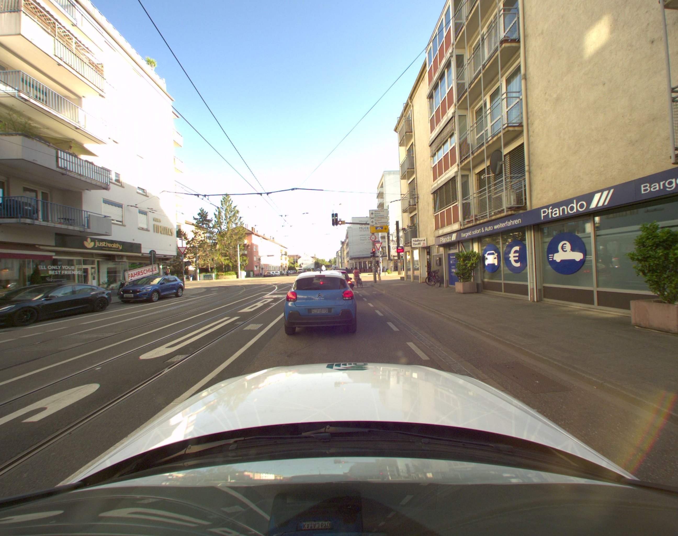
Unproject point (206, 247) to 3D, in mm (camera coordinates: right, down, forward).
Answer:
(-32302, -4461, 59664)

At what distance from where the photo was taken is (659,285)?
4640 mm

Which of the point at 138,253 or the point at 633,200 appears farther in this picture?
the point at 138,253

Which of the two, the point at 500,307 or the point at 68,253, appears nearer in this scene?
the point at 500,307

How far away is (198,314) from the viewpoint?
30.0 feet

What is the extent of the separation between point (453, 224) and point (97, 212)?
21.5 metres

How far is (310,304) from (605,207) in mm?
6897

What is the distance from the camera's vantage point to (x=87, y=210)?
15610mm

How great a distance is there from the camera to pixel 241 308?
10.3 meters

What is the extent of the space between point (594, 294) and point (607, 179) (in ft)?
9.09

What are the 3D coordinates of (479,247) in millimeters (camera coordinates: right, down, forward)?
(6103, -842, 11414)

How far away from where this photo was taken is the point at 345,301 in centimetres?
580

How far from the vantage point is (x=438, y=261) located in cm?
1589

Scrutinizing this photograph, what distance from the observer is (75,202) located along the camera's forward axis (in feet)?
50.1

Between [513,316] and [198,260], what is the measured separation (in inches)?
2975

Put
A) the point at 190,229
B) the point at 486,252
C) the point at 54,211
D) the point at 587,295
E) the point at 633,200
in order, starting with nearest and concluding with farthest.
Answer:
the point at 633,200
the point at 587,295
the point at 486,252
the point at 54,211
the point at 190,229

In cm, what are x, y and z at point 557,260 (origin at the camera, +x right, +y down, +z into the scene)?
(634, -19, 752)

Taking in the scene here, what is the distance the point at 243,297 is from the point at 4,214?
466 inches

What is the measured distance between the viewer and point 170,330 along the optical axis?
6871 mm

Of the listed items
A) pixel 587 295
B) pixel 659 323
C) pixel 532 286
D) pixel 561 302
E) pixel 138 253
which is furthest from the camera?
pixel 138 253

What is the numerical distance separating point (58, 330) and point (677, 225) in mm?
15286

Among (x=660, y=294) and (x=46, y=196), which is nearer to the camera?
(x=660, y=294)

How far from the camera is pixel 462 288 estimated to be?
11.3m
